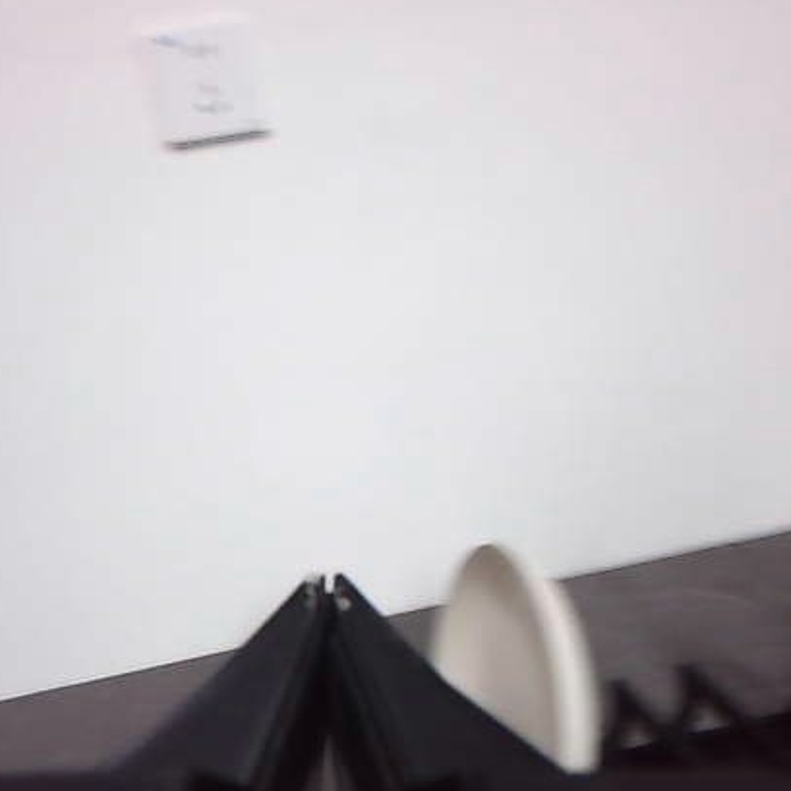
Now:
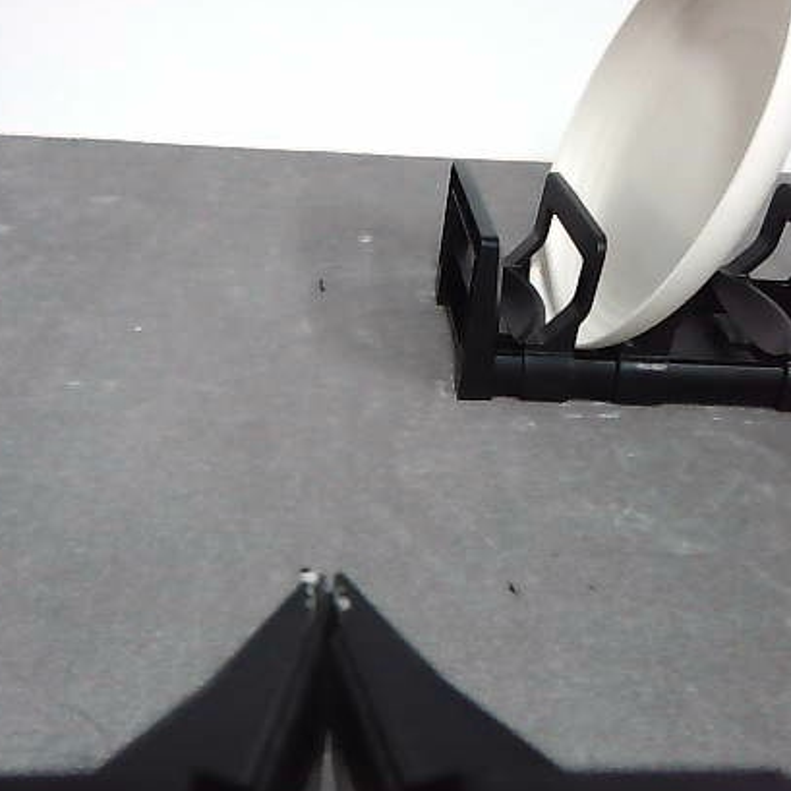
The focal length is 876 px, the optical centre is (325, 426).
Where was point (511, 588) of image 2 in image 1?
out of view
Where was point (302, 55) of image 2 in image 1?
[205, 578]
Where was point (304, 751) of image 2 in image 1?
on the gripper
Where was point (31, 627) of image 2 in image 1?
out of view
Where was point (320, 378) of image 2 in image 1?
out of view
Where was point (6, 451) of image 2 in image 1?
out of view
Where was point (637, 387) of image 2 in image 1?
out of view
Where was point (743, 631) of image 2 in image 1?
out of view
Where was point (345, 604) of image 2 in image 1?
on the gripper
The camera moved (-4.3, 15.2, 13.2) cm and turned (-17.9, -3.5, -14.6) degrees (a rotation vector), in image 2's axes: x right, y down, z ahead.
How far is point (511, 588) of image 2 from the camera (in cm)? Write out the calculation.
Match in image 1: out of view, so can't triangulate
Estimated depth ≈ 30.7 cm
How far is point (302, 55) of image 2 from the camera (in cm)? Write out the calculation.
Match in image 1: (205, 578)
Lens distortion: small
Without the rotation = (205, 578) rotated by (17.9, 3.5, 14.6) degrees = (260, 277)
Shift in y = 277 - 55 = 222 px
Pixels from centre = 277 - 426 = -149 px
Depth = (focal length × move down - pixels from centre × move ahead) / shift = (876 × 15.2 - (-149) × 13.2) / 222 = (13315.2 - (-1966.8)) / 222 = 15282 / 222 = 68.8 cm
